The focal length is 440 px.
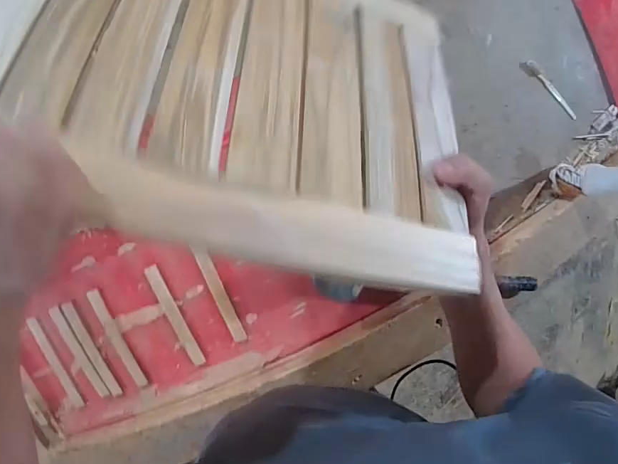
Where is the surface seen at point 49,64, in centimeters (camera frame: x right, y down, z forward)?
(-16.9, -10.5, 23.3)

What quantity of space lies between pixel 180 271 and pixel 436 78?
44.6cm

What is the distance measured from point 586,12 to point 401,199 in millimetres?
743

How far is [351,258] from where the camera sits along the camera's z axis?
0.949 ft

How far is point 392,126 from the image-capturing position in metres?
0.342

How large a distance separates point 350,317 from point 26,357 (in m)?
0.545

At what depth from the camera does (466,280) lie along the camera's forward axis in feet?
1.053

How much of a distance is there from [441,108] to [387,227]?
0.146m

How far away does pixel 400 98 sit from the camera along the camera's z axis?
0.359 meters

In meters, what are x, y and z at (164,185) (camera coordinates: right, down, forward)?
(-0.084, -0.026, 0.245)

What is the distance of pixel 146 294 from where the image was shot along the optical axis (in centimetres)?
62.7

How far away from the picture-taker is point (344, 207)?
0.968 ft

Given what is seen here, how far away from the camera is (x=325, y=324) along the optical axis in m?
0.682

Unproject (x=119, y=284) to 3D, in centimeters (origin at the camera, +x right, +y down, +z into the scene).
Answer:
(-28.4, 8.6, 61.9)

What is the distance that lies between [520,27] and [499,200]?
1.044 ft

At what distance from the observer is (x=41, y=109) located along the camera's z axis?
224mm

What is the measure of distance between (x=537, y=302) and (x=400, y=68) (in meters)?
1.551

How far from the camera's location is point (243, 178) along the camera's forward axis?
27.0 centimetres
